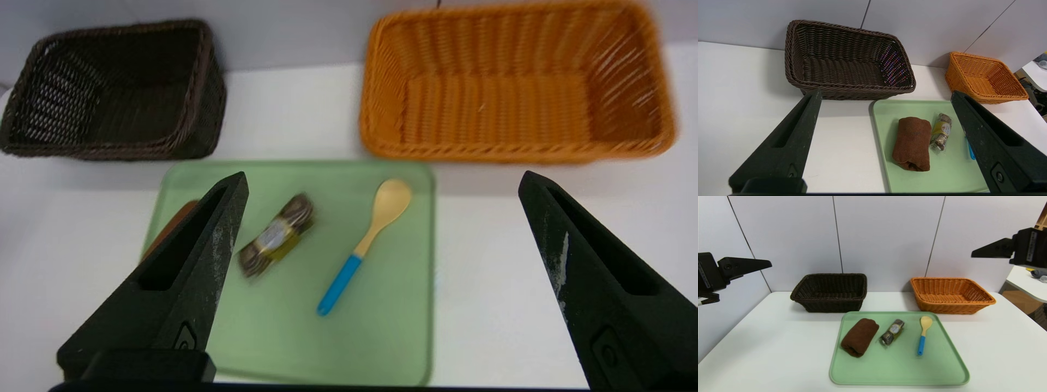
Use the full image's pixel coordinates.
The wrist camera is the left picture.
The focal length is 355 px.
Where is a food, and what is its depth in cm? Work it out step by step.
Position in the image: (277, 234)
Edge pixels: (243, 273), (312, 203)
Size in the image = sqrt((312 - 243)^2 + (273 - 203)^2) = 98 px
Physical size ≈ 11.4 cm
Distance = focal length * physical size / size in the image = 355 * 11.4 / 98 = 41.3 cm
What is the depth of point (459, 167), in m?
0.439
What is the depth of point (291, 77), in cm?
54.6
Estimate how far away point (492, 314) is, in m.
0.370
